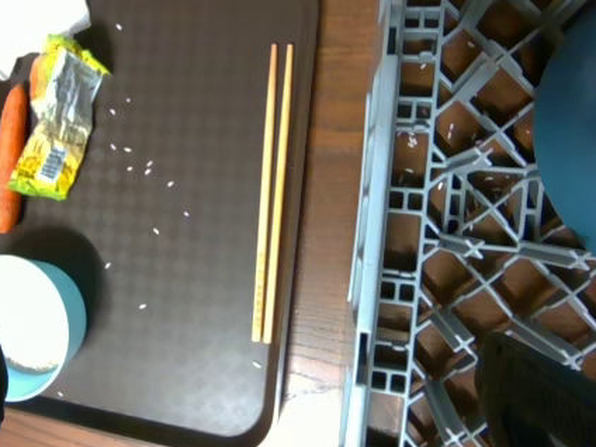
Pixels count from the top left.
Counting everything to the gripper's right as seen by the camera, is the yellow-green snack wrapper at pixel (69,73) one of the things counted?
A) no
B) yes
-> A) no
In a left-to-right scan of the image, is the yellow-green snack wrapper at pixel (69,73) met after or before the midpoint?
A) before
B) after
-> A) before
